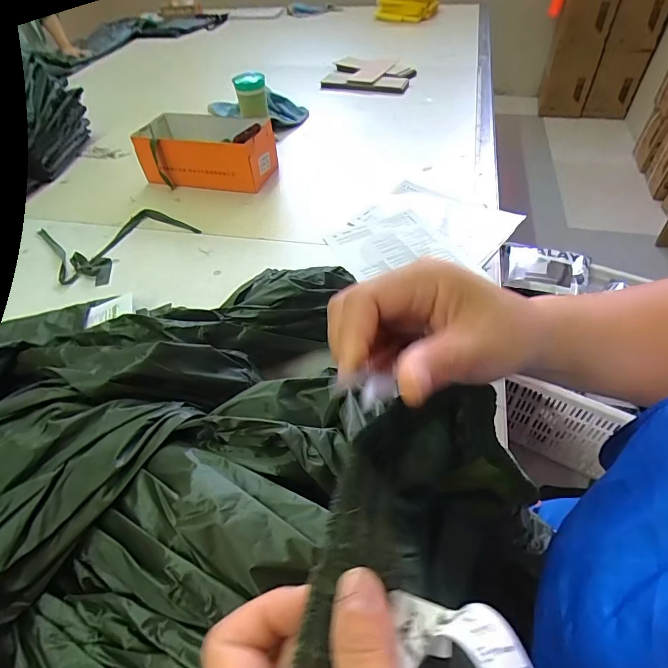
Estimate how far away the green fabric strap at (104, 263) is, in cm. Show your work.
Endpoints: (59, 260), (201, 232)
Real size ≈ 30.1 cm
Apparent size = √((201 - 59)² + (260 - 232)²) = 145 px
Focal length ≈ 410 px
Depth = focal length × real size / apparent size = 410 × 30.1 / 145 = 85.1 cm
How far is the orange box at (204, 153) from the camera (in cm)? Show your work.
Endpoints: (132, 146), (277, 155)
Real size ≈ 33.6 cm
Apparent size = √((277 - 132)² + (155 - 146)²) = 145 px
Depth = focal length × real size / apparent size = 410 × 33.6 / 145 = 95.0 cm
